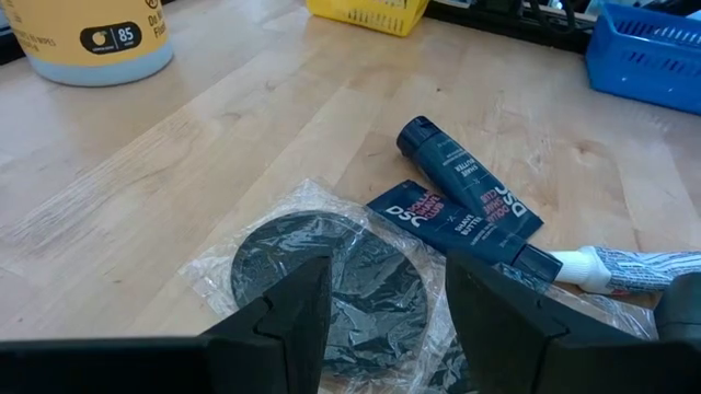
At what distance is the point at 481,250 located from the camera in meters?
0.173

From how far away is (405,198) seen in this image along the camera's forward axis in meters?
0.217

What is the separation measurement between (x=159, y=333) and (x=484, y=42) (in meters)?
0.446

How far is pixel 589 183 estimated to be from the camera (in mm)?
255

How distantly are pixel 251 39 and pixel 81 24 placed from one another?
0.155m

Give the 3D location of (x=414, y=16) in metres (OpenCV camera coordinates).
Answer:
(0.070, -0.212, 0.404)

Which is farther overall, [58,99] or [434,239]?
[58,99]

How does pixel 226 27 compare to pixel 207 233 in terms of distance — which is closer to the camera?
pixel 207 233

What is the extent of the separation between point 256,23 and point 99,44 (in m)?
0.182

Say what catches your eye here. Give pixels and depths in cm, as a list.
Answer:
- white tube (624, 268): 17.9 cm
- wrapped disc (376, 290): 15.9 cm

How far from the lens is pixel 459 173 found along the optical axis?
217 millimetres

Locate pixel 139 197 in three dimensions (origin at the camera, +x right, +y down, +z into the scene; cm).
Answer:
(-12.5, -0.2, 20.5)

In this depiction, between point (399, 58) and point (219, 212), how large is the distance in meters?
0.262

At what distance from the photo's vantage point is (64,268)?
16.9cm

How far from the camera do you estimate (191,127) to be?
256mm

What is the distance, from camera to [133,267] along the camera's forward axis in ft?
0.568

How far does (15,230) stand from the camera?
0.597 ft

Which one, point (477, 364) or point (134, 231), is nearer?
point (477, 364)
